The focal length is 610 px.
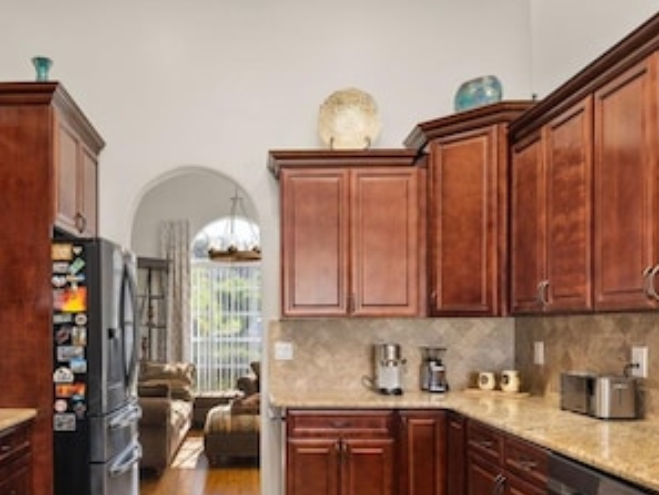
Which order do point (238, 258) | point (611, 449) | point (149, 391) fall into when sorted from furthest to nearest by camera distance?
point (238, 258) → point (149, 391) → point (611, 449)

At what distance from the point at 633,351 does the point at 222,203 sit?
6616 millimetres

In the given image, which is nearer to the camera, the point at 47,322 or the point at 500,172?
the point at 47,322

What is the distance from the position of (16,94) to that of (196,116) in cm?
136

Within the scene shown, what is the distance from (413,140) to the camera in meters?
4.12

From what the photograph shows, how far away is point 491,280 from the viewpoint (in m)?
3.70

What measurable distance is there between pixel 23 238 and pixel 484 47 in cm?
324

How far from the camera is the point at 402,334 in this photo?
4152 mm

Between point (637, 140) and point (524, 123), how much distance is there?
1.01 metres

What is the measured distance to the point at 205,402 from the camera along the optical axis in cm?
718

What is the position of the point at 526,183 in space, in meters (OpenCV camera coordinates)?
(1.00, -0.31, 3.52)

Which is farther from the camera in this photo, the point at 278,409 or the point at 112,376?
the point at 278,409

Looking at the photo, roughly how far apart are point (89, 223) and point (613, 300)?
292 cm

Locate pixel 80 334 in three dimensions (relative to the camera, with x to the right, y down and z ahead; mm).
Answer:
(-1278, 440, 2959)

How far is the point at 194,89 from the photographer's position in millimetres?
4237

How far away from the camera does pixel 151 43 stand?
4230 millimetres

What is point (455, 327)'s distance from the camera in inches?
166

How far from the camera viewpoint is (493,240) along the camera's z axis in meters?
3.73

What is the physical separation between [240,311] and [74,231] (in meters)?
5.59

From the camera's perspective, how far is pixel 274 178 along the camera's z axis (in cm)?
420

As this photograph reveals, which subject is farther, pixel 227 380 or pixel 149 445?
pixel 227 380

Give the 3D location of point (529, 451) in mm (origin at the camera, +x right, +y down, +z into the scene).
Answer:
(810, 860, 2623)

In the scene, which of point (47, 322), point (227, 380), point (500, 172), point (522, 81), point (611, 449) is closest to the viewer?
point (611, 449)
